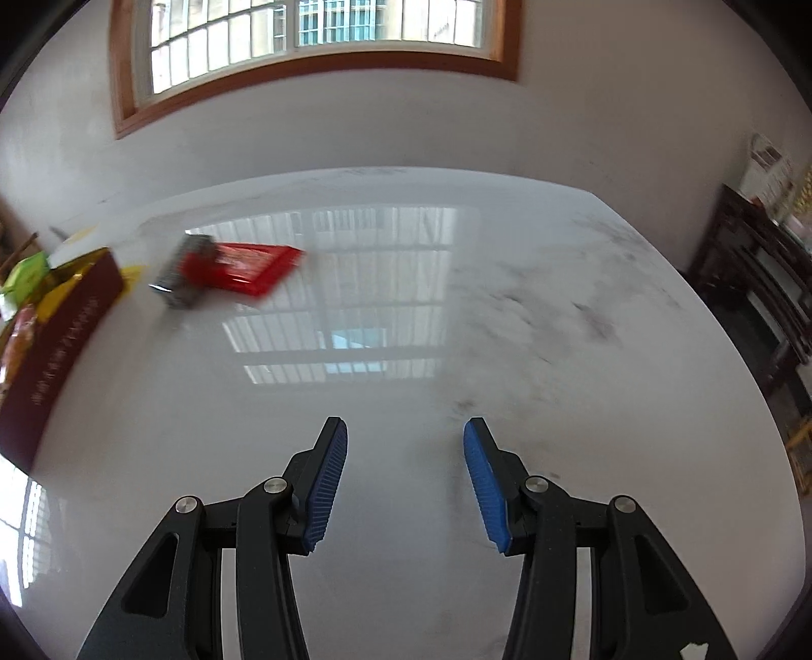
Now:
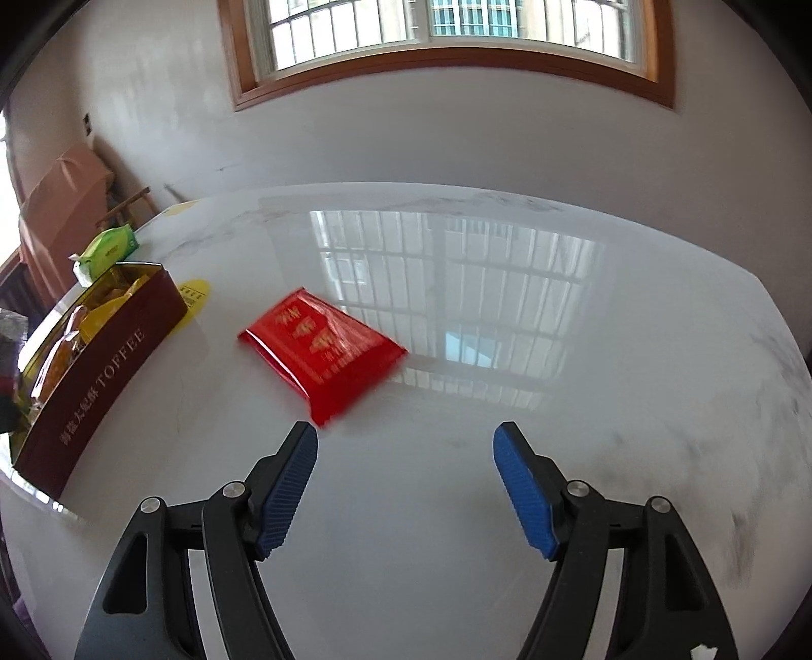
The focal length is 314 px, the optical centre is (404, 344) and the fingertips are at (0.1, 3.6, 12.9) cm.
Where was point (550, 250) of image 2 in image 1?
[413, 225]
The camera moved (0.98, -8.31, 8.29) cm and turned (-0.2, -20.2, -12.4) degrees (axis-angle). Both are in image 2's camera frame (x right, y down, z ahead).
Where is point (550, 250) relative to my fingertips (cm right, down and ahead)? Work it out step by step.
In image 1: (413, 225)
Lens distortion: too large to triangulate
Estimated depth ~ 25.3 cm
Right of the camera ~ 13.3 cm
Down from the camera ~ -8.6 cm
From the fingertips = (right, down, depth) - fingertips = (13.3, -8.6, 25.3) - (0.1, 3.6, 12.9) = (13.2, -12.2, 12.4) cm
Would closing now pinch that exact spot? no
